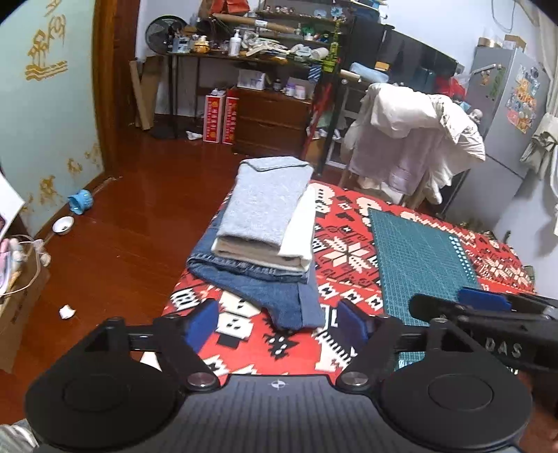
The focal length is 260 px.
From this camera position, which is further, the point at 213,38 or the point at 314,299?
the point at 213,38

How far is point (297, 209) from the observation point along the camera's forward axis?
1.382ft

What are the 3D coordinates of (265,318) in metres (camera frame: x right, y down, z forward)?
(-0.018, 0.103, 0.345)

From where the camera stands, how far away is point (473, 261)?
536 mm

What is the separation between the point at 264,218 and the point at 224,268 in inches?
3.67

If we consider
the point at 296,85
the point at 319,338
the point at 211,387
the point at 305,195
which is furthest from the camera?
the point at 296,85

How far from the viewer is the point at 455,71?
4.021 ft

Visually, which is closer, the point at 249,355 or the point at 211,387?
the point at 211,387

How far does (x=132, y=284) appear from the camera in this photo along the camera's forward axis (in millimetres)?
870

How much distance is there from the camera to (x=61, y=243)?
91.6cm

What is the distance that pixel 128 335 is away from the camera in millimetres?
77

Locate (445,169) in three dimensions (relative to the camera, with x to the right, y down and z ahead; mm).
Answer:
(670, -298, 859)

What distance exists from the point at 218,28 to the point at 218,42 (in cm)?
11.1

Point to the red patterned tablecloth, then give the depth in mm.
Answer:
(341,251), 473 mm

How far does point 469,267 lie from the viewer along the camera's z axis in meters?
0.515

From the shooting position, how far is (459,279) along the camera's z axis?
47.3 cm

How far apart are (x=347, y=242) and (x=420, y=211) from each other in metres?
1.444

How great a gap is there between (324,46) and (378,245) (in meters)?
1.500
